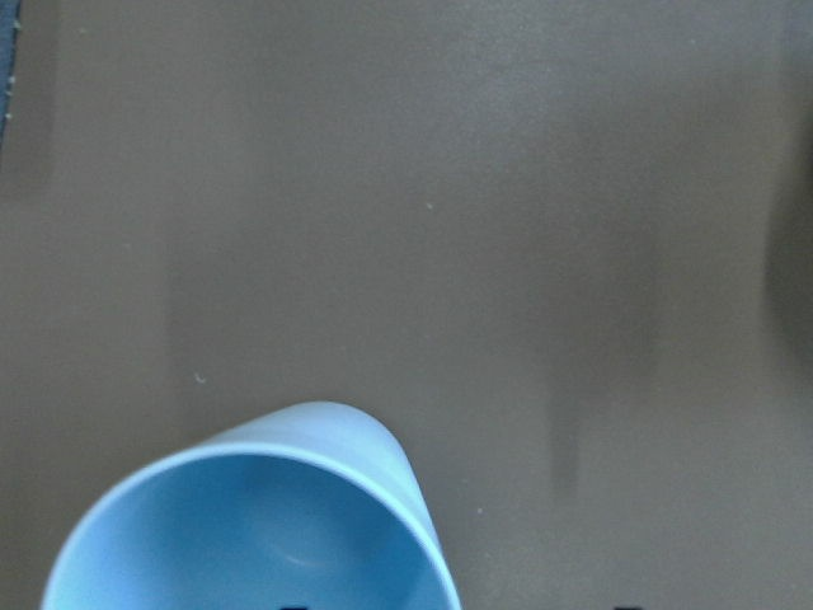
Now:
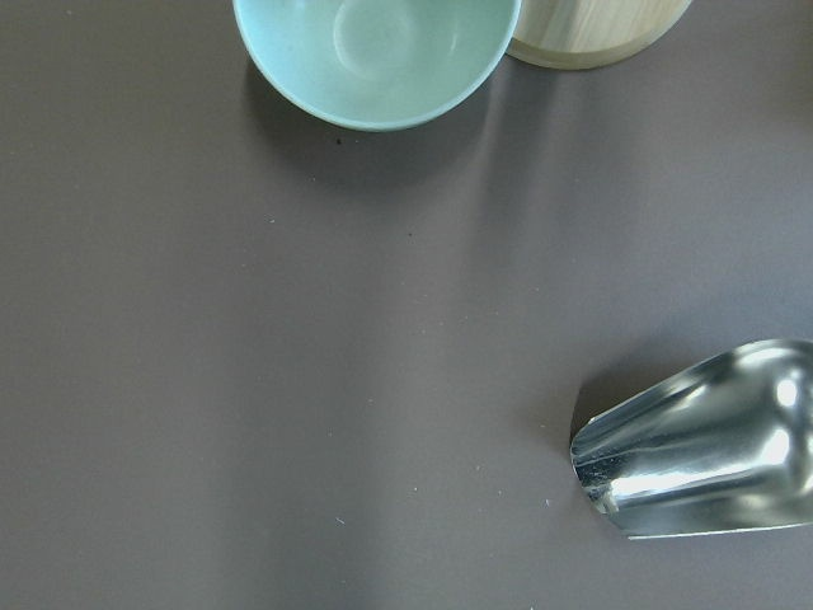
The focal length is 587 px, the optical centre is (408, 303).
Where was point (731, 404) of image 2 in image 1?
out of view
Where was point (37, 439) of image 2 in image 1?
out of view
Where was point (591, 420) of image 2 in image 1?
out of view
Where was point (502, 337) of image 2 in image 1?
out of view
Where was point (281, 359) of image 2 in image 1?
out of view
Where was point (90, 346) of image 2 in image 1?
out of view
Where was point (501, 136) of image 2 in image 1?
out of view
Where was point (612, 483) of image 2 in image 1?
out of view
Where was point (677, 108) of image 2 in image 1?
out of view
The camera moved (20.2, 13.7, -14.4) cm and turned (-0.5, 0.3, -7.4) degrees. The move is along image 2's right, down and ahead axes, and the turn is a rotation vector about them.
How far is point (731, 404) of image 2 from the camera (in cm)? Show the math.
Match in image 1: out of view, so can't triangulate
Depth by eye ≈ 30.6 cm
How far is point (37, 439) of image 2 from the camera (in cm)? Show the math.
Match in image 1: out of view, so can't triangulate
Depth by eye ≈ 34.2 cm
